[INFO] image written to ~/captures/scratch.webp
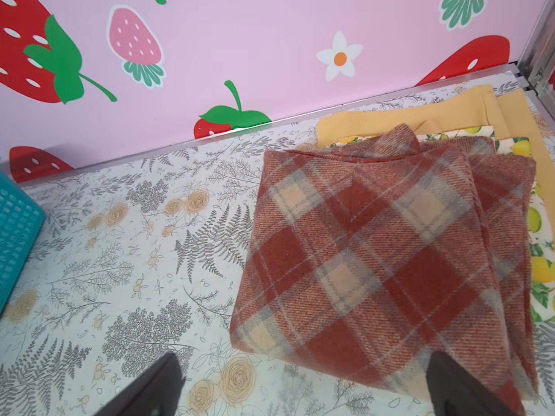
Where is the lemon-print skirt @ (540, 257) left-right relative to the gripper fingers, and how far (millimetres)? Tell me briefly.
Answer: About 196 millimetres to the right.
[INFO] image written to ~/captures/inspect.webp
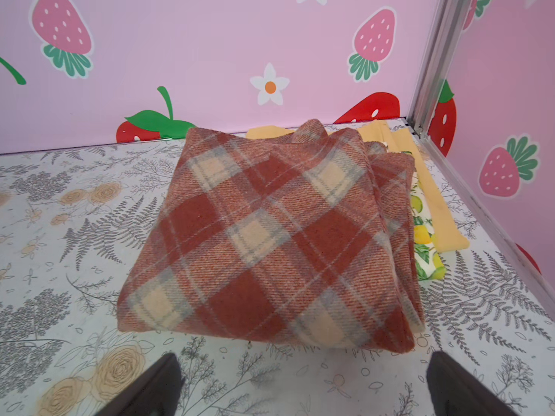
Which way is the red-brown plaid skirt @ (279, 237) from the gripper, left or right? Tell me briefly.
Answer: The red-brown plaid skirt @ (279, 237)? left.
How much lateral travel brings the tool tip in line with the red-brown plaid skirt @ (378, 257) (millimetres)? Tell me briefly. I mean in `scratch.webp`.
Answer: Around 65 millimetres to the right.
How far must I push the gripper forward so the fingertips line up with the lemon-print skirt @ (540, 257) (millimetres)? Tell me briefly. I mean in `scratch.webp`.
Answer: The lemon-print skirt @ (540, 257): 112 millimetres.
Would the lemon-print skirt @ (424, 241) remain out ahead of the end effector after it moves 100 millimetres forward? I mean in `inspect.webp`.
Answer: yep
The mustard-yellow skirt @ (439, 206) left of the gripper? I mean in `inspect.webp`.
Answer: nope
